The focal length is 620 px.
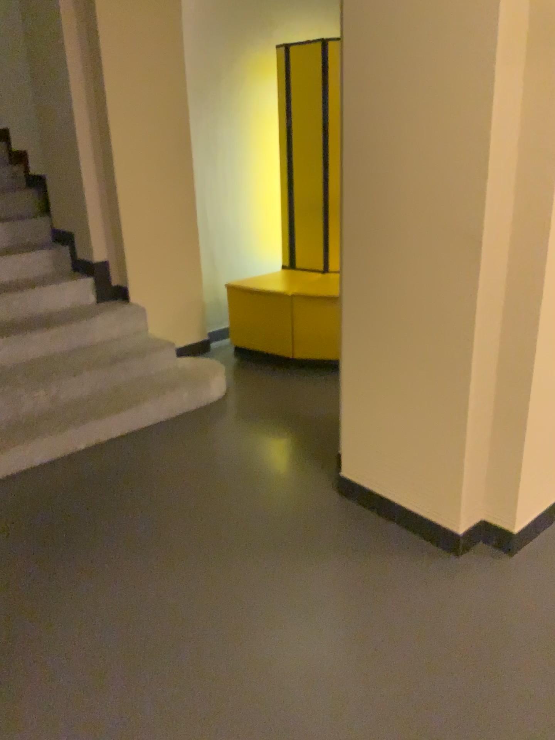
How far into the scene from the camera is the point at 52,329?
3.50 m

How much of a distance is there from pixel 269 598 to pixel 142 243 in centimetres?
250

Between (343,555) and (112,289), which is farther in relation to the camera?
(112,289)

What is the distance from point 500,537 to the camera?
2123 millimetres

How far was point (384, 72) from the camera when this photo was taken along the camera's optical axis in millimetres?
1888

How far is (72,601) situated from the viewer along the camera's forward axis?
2.01 metres

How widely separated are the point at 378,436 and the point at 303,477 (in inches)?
20.5

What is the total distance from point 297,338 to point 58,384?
1468 mm

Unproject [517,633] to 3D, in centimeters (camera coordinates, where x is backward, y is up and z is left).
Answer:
(-181, -79, -70)

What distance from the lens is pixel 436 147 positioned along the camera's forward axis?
1.81m

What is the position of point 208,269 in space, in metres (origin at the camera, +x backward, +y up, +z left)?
(-4.30, 0.65, 0.47)

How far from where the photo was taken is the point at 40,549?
2.27 m

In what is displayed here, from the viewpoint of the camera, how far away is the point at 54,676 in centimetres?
173

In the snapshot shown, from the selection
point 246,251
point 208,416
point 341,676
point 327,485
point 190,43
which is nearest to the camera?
point 341,676

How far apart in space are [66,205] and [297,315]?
1.62 metres

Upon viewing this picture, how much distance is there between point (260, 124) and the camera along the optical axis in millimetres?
4250

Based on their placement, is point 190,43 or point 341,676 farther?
point 190,43

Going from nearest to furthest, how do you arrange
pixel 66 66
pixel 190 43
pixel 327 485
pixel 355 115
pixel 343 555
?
1. pixel 355 115
2. pixel 343 555
3. pixel 327 485
4. pixel 66 66
5. pixel 190 43

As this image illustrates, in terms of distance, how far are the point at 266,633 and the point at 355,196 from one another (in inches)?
55.7

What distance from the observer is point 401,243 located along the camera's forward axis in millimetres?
2000

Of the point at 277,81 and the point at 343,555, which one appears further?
the point at 277,81

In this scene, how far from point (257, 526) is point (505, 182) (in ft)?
4.84

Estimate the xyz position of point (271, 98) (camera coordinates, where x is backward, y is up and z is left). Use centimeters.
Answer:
(-414, 176, 3)
